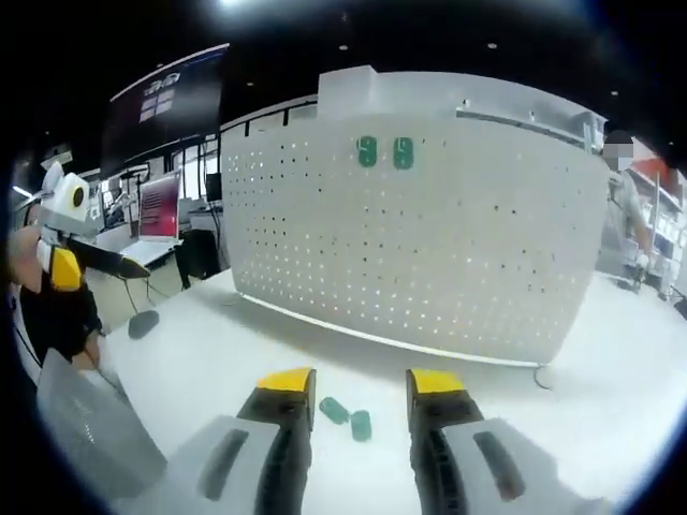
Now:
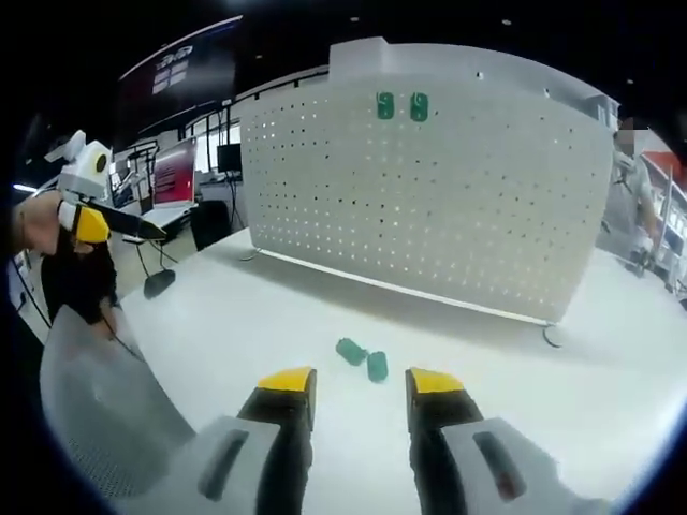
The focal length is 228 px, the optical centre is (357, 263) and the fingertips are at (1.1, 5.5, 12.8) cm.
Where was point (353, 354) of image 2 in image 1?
[336, 414]
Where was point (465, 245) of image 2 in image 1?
[452, 295]
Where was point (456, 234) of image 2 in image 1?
[443, 285]
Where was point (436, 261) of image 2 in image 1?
[422, 313]
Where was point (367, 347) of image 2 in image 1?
[350, 407]
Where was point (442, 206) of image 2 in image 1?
[428, 257]
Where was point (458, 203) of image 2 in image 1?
[445, 253]
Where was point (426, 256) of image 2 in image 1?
[411, 309]
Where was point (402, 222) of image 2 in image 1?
[385, 274]
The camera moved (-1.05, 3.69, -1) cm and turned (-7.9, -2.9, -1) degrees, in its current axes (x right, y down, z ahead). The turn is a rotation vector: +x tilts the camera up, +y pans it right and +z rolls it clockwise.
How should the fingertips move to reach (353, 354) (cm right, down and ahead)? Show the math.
In image 1: (336, 414)
Lens distortion: too large to triangulate
Depth by eye ≈ 28.1 cm
Right of the camera ≈ -0.5 cm
Down from the camera ≈ 11.9 cm
Offset = (right, down, depth) - fingertips = (-0.5, 11.9, 28.1) - (1.1, 5.5, 12.8) = (-1.6, 6.4, 15.3) cm
Between the fingers? no
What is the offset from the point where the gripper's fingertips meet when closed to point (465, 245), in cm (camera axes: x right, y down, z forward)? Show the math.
In image 1: (452, 295)
Lens distortion: too large to triangulate
Depth by eye ≈ 32.5 cm
Right of the camera ≈ 16.8 cm
Down from the camera ≈ -2.9 cm
Offset = (right, down, depth) - fingertips = (16.8, -2.9, 32.5) - (1.1, 5.5, 12.8) = (15.7, -8.4, 19.7) cm
Between the fingers? no
